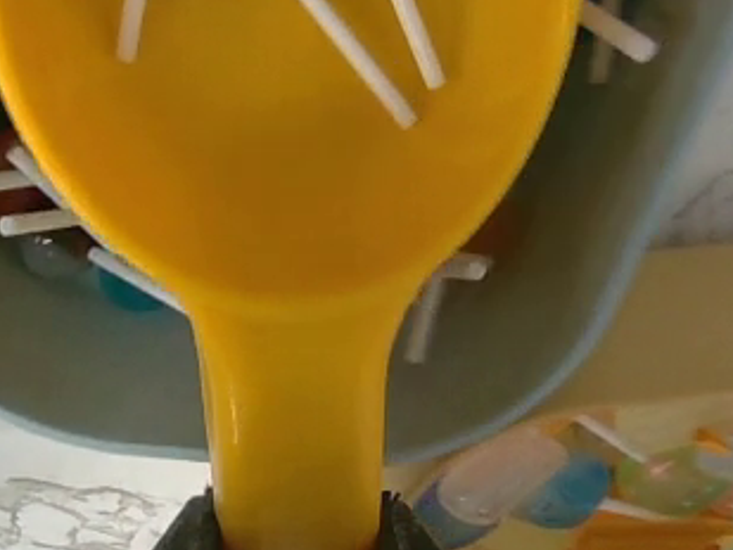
Q: Given 60 millimeters, is the orange scoop at <271, 174> nearer the camera than that?
A: No
Q: Would you say the spot at <86, 522> lies more than 130 millimeters from where the camera is?
A: Yes
Q: For this image, determine the depth of the spot at <617, 344>. Use a full sentence.
A: In camera coordinates, the spot at <617, 344> has a depth of 141 millimeters.
Q: So which is further, the spot at <119, 406> or the spot at <55, 50>? Use a full sentence.
A: Of the spot at <119, 406> and the spot at <55, 50>, the one farther from the camera is the spot at <119, 406>.
Q: Distance of the spot at <74, 20> from the lens? Use a full sentence.
A: The range from the camera to the spot at <74, 20> is 97 millimeters.
Q: whats closer to the camera the spot at <316, 288> or the spot at <13, 337>
Use a full sentence.
A: Comparing how far the spot at <316, 288> and the spot at <13, 337> are from the camera, the nearer is the spot at <316, 288>.
